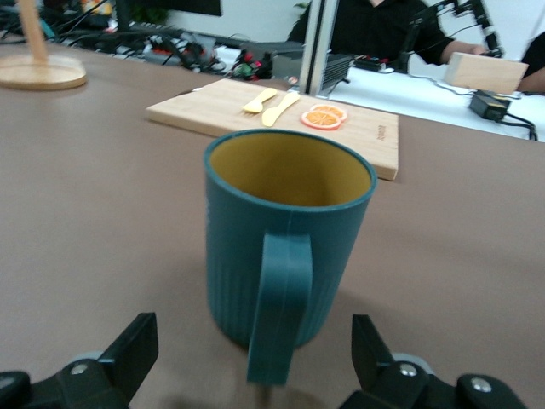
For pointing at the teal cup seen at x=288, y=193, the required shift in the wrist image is up.
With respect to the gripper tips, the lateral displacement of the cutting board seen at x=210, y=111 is 3 inches left.
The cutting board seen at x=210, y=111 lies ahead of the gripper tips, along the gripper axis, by 12 inches.
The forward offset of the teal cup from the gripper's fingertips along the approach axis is 2 inches.
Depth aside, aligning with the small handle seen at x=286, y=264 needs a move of 1 inch right and 2 inches up.
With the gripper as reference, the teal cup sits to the right.
